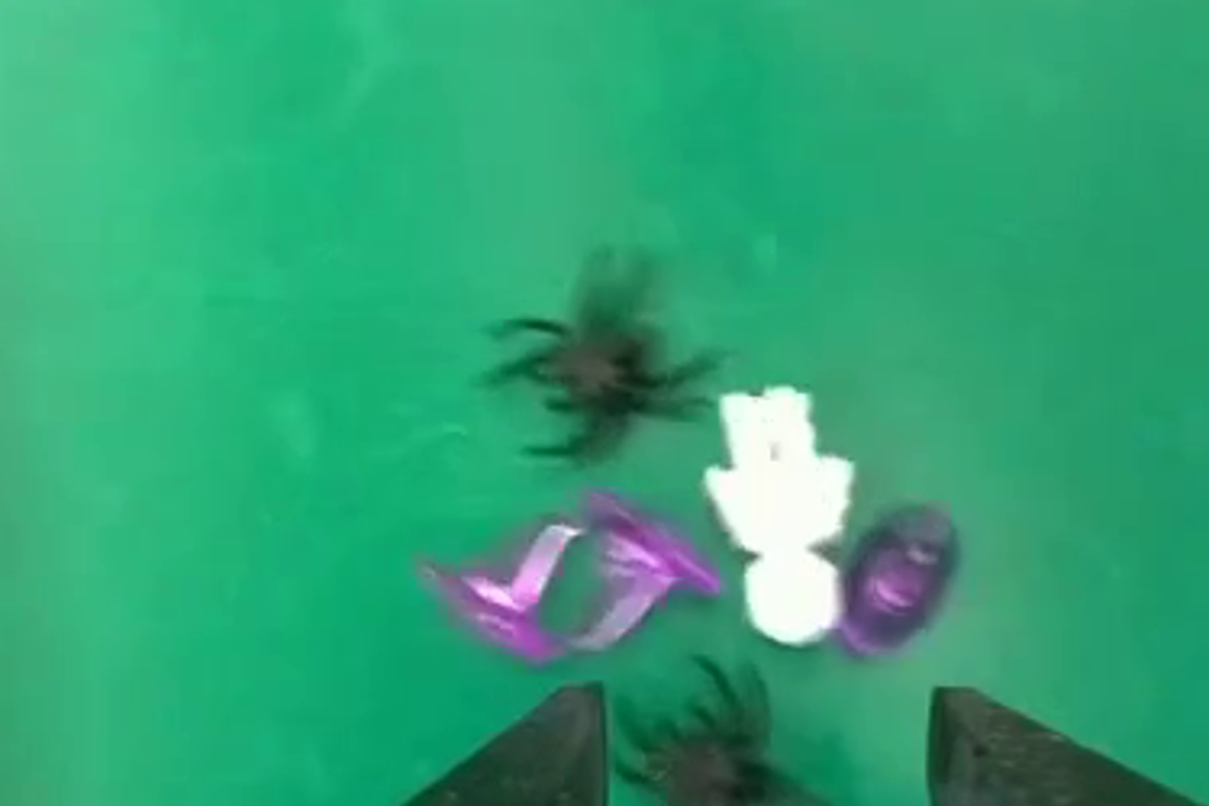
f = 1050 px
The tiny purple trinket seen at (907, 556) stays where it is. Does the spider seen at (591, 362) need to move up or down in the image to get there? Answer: Down.
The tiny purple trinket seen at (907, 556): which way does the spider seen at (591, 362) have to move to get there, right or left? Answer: Right.
